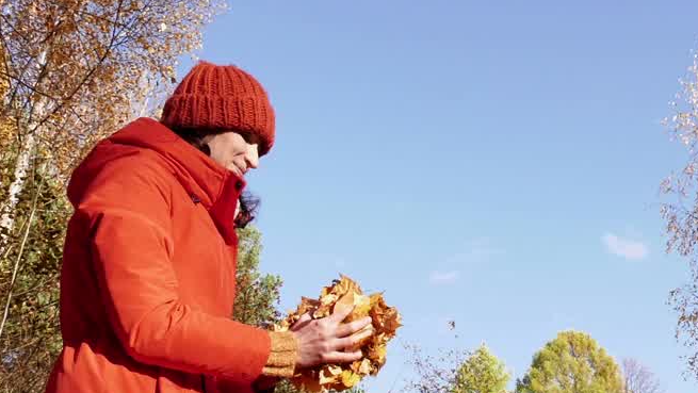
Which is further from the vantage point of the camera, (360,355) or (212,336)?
(360,355)

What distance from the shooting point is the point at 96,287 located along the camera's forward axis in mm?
1588

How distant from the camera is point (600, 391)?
25003 millimetres

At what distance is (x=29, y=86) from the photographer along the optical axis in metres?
4.49

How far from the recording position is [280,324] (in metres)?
2.20

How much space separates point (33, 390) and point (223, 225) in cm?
623

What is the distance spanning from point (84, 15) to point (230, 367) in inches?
177

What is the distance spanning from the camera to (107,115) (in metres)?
11.8

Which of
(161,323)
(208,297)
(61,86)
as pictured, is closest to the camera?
(161,323)

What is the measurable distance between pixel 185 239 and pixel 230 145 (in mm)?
314

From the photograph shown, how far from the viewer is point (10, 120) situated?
6244 millimetres

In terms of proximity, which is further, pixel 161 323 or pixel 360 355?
pixel 360 355

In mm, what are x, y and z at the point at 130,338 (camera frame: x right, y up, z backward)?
(-386, -253, -1473)

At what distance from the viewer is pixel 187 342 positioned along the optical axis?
58.8 inches

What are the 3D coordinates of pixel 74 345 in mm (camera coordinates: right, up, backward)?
(-525, -287, -1600)

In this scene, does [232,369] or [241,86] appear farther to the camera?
[241,86]

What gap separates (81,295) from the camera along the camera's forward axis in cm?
164

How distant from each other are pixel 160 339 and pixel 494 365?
25.0m

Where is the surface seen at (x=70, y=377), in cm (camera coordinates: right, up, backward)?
(-51, -33, -154)

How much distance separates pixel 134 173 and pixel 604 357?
26513 mm

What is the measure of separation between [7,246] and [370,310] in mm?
4652

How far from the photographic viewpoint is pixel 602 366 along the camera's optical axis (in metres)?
26.0

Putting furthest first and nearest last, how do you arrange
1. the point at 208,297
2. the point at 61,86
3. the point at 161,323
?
the point at 61,86 > the point at 208,297 > the point at 161,323
